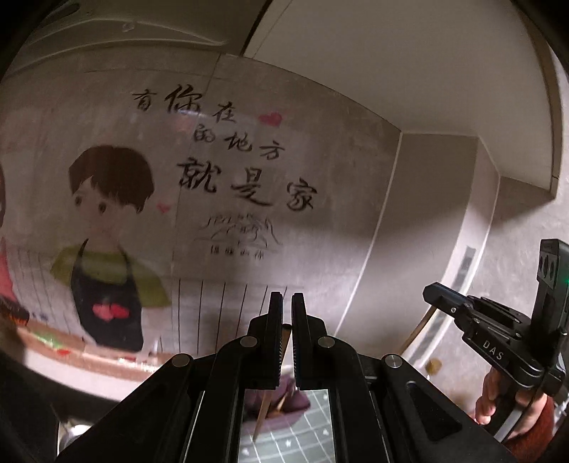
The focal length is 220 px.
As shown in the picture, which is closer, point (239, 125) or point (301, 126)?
point (239, 125)

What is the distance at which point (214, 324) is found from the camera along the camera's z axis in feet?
1.30

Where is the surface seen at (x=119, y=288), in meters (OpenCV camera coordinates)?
(-0.297, 0.084, 0.301)

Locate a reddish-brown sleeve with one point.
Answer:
[537, 427]

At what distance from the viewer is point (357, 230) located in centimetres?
44.2

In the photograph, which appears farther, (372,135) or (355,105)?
(372,135)

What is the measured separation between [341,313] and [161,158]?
511 millimetres

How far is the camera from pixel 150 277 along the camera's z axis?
32.0cm

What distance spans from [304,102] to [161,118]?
0.23 metres

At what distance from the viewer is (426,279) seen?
1.089 feet

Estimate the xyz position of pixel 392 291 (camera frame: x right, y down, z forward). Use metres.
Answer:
(0.218, 0.103, 0.400)

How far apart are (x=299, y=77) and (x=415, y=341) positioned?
533 millimetres

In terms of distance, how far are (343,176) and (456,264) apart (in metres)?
0.27

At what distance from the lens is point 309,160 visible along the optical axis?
353 millimetres

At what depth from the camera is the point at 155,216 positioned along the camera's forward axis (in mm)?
293

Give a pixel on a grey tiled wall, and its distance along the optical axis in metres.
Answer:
[338,150], 0.365 metres

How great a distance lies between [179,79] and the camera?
0.23m

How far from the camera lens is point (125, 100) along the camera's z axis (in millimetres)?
210

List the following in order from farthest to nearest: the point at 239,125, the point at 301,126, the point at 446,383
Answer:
the point at 446,383, the point at 301,126, the point at 239,125

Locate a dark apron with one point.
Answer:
(108,295)
